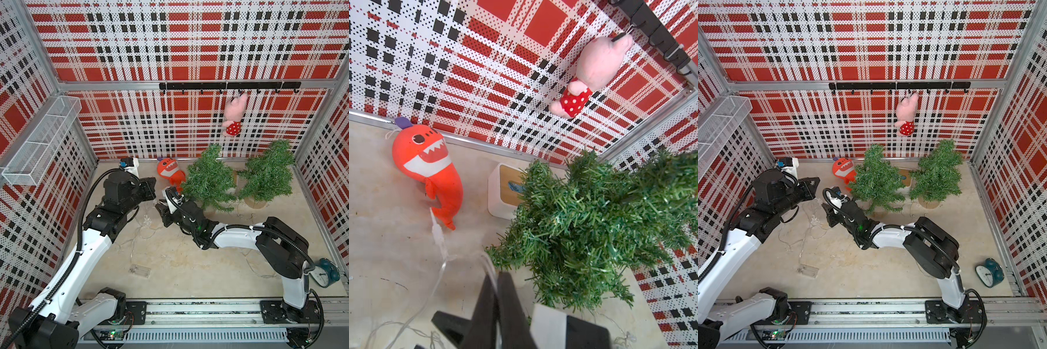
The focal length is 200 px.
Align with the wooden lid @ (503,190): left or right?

right

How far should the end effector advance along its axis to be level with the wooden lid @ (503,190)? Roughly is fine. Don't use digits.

thirty-six centimetres

